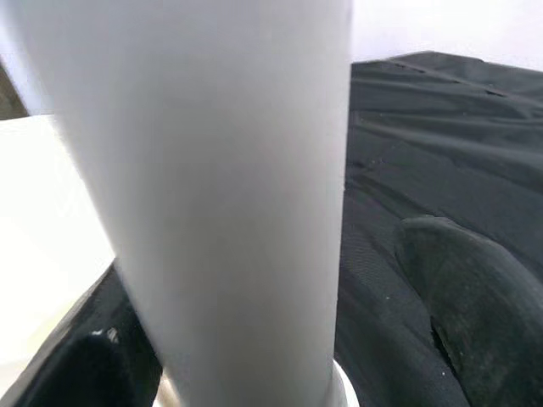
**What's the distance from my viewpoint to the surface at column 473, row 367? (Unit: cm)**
Estimated at 6.5 cm.

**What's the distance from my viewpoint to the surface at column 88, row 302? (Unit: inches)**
I'd say 2.5 in.

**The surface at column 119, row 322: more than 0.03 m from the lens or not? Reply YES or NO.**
YES.

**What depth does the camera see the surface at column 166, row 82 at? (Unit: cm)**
I'd estimate 5.0 cm.

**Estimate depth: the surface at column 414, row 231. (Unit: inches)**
The camera is 3.4 in from the surface at column 414, row 231.

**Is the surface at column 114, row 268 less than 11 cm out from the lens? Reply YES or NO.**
YES.

